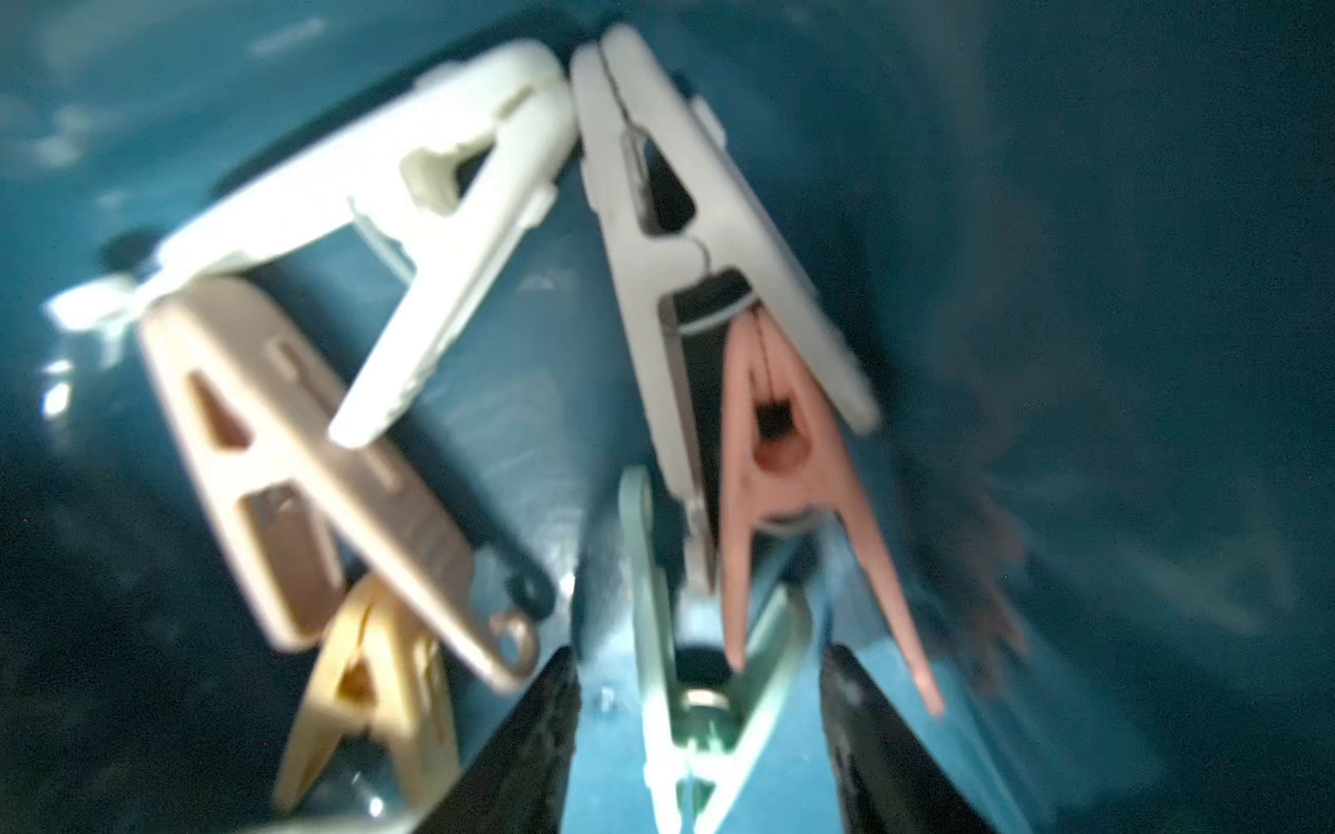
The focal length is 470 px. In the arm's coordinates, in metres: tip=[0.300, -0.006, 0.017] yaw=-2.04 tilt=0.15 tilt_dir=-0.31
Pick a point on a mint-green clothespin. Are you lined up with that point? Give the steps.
Mint-green clothespin: at (642, 579)
Going straight down, the gripper lands at: (692, 667)
Gap right in the image ~ -0.009 m
Gap up in the image ~ 0.027 m
Image right, in the arm's axes = (cos(yaw), sin(yaw)) = (cos(-2.04), sin(-2.04)) = (-0.452, -0.892)
Image up, in the arm's axes = (-sin(yaw), cos(yaw)) = (0.892, -0.452)
Move = gap right * image right + gap up * image up = -0.009 * (-0.452, -0.892) + 0.027 * (0.892, -0.452) = (0.028, -0.004) m
New position = tip + move = (0.300, -0.006) + (0.028, -0.004) = (0.328, -0.010) m
Distance to move = sqrt(0.028**2 + (-0.004)**2) = 0.028 m
Lined up (within 0.02 m)? 0.028 >= 0.02, so no
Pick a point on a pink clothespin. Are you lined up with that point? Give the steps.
Pink clothespin: at (779, 463)
Going straight down, the gripper lands at: (692, 667)
Gap right in the image ~ 0.014 m
Gap up in the image ~ 0.047 m
Image right, in the arm's axes = (cos(yaw), sin(yaw)) = (cos(-2.04), sin(-2.04)) = (-0.452, -0.892)
Image up, in the arm's axes = (-sin(yaw), cos(yaw)) = (0.892, -0.452)
Move = gap right * image right + gap up * image up = 0.014 * (-0.452, -0.892) + 0.047 * (0.892, -0.452) = (0.036, -0.034) m
New position = tip + move = (0.300, -0.006) + (0.036, -0.034) = (0.336, -0.040) m
Distance to move = sqrt(0.036**2 + (-0.034)**2) = 0.050 m
Lined up (within 0.02 m)? 0.050 >= 0.02, so no
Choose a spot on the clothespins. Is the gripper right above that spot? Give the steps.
Clothespins: at (361, 469)
Going straight down, the gripper lands at: (692, 667)
Gap right in the image ~ -0.053 m
Gap up in the image ~ 0.045 m
Image right, in the arm's axes = (cos(yaw), sin(yaw)) = (cos(-2.04), sin(-2.04)) = (-0.452, -0.892)
Image up, in the arm's axes = (-sin(yaw), cos(yaw)) = (0.892, -0.452)
Move = gap right * image right + gap up * image up = -0.053 * (-0.452, -0.892) + 0.045 * (0.892, -0.452) = (0.064, 0.027) m
New position = tip + move = (0.300, -0.006) + (0.064, 0.027) = (0.364, 0.021) m
Distance to move = sqrt(0.064**2 + 0.027**2) = 0.069 m
Lined up (within 0.02 m)? 0.069 >= 0.02, so no
